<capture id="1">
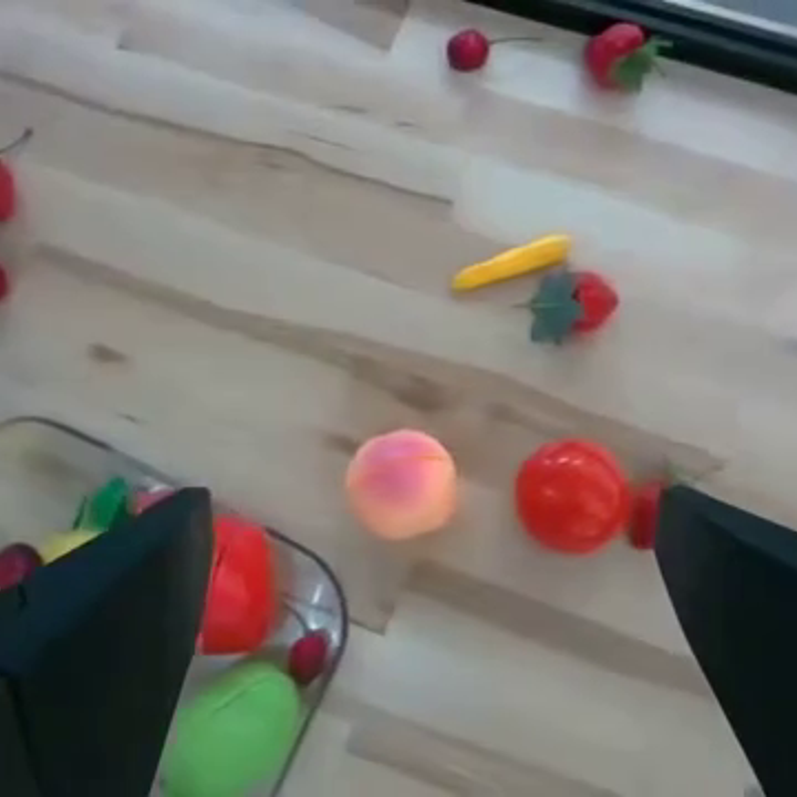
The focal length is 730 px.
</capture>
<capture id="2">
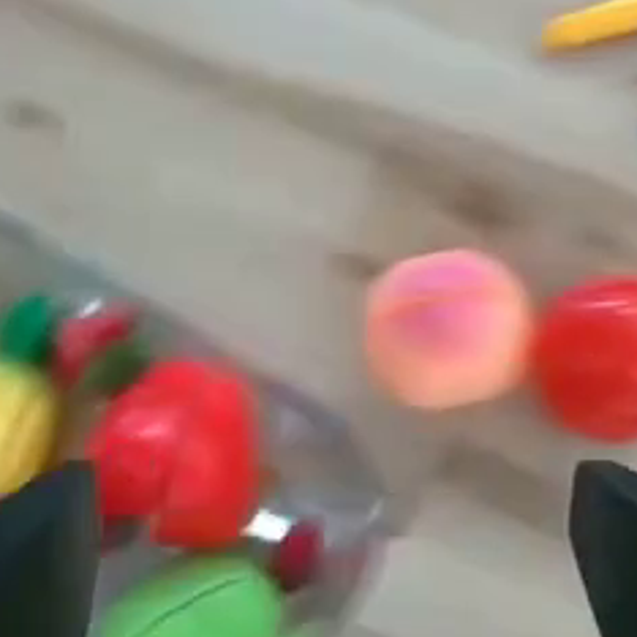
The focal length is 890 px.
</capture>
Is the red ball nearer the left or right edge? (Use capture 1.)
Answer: right
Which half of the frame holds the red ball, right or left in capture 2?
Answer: right
